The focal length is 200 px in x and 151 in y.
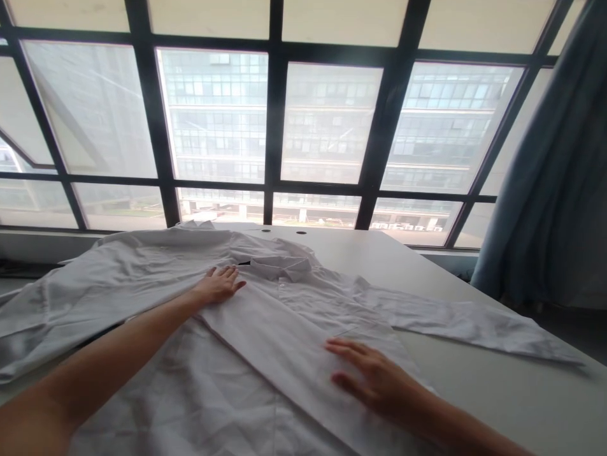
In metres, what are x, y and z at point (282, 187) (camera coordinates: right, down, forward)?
(-0.163, -0.407, 1.532)

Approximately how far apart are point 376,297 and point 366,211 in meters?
1.333

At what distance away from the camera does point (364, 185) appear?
1654 millimetres

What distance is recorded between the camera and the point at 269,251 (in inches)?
27.53

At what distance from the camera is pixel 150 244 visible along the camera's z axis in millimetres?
685

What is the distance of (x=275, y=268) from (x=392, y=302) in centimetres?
33.3

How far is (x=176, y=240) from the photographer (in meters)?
0.713

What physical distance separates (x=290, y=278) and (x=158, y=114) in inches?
68.20

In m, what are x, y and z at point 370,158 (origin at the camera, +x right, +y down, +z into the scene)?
(0.490, -0.682, 1.558)

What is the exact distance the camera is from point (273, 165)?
1.502m

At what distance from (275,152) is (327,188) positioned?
52.6 cm

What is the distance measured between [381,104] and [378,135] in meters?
0.267

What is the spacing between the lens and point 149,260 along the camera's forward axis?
599 mm

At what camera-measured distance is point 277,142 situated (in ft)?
4.777

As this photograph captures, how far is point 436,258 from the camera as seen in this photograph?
6.444 ft

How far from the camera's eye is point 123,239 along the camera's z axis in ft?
2.210

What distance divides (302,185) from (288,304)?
128.0 cm

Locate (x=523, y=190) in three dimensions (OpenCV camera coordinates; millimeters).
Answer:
(1547, -354, 1566)
